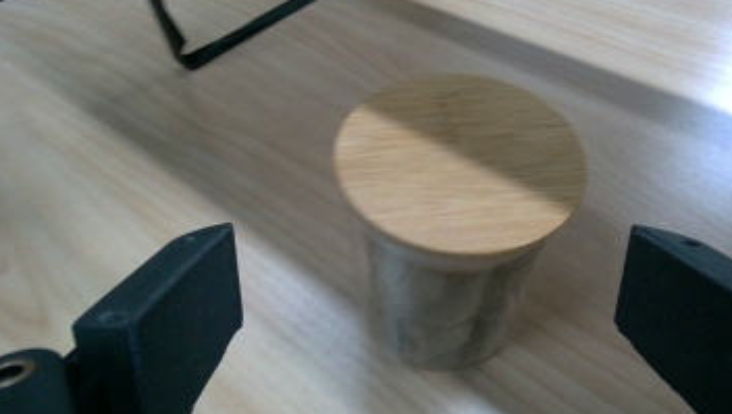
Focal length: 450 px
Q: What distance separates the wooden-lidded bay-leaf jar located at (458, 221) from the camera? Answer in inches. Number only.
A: 4.2
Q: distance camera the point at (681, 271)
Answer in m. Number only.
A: 0.077
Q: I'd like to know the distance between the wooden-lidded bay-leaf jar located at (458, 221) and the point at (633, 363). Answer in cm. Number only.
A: 11.3
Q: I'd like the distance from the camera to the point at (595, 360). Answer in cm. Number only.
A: 16.6
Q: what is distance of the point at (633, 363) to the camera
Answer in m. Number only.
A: 0.165
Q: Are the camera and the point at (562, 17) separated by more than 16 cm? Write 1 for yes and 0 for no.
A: 1
